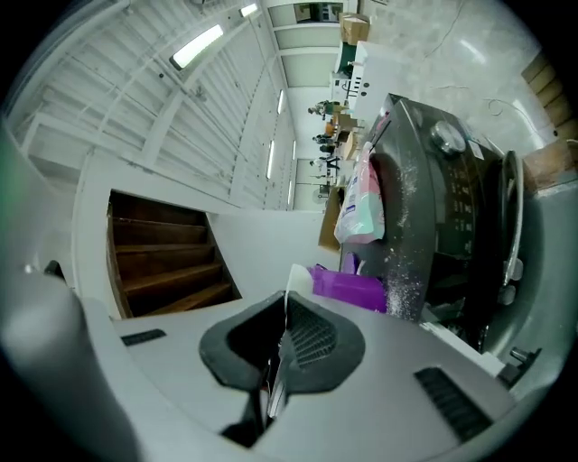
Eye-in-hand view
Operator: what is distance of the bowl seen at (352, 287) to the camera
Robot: 23.5 cm
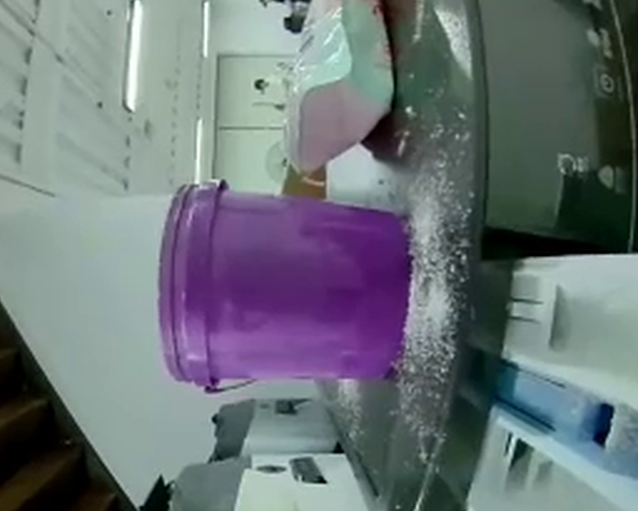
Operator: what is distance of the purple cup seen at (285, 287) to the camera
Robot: 24.7 cm
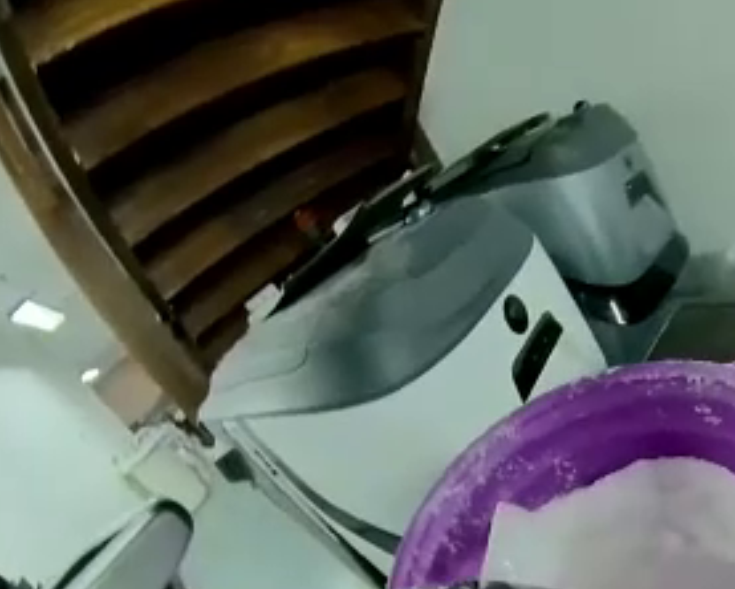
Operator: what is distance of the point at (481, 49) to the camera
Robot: 134.1 cm
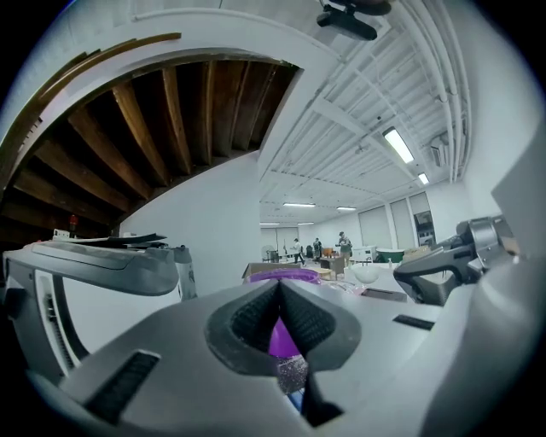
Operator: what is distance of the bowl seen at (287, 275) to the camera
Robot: 32.8 cm
